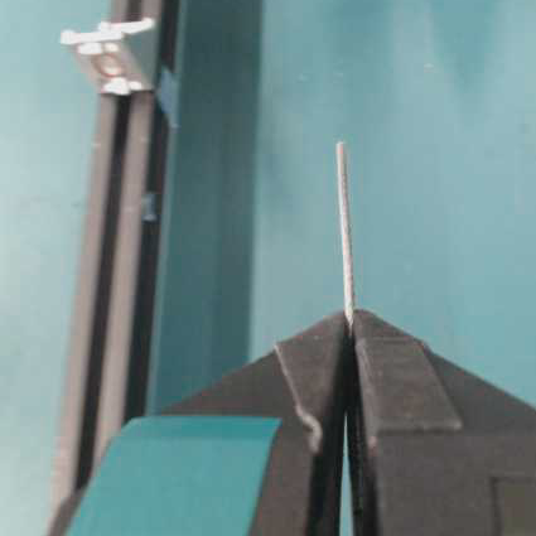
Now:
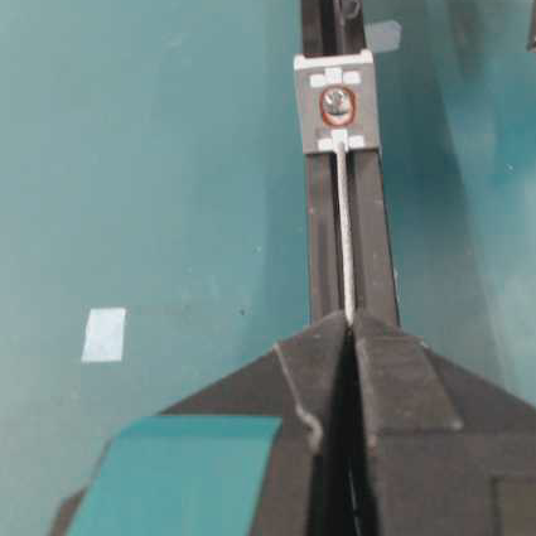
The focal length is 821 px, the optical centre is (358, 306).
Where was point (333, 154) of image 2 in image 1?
[116, 95]
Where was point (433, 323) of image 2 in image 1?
[212, 217]
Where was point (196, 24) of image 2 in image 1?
out of view
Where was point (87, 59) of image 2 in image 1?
out of view
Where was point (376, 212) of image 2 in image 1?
[140, 148]
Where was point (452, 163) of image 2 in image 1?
[252, 73]
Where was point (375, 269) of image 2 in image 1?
[130, 196]
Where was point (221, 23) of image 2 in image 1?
out of view
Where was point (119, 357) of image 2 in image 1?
out of view
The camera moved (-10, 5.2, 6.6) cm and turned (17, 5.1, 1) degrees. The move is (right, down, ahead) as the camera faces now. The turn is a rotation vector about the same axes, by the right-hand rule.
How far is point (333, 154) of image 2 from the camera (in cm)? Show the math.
Same point in image 1: (116, 95)
Lens distortion: small
Without the rotation = (116, 95) rotated by (-17, -5.1, -1) degrees = (41, 346)
Shift in x = 41 - 333 = -292 px
Pixels from centre = 41 - 358 = -317 px
Depth = (focal length * move right - pixels from centre * move ahead) / shift = (821 * (-10) - (-317) * 6.6) / (-292) = (-8210 - (-2092.2)) / (-292) = -6117.8 / (-292) = 21.0 cm
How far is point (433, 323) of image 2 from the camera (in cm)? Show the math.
Same point in image 1: (212, 217)
Lens distortion: small
Without the rotation = (212, 217) rotated by (-17, -5.1, -1) degrees = (133, 467)
Shift in x = 133 - 433 = -300 px
Pixels from centre = 133 - 358 = -225 px
Depth = (focal length * move right - pixels from centre * move ahead) / shift = (821 * (-10) - (-225) * 6.6) / (-300) = (-8210 - (-1485)) / (-300) = -6725 / (-300) = 22.4 cm
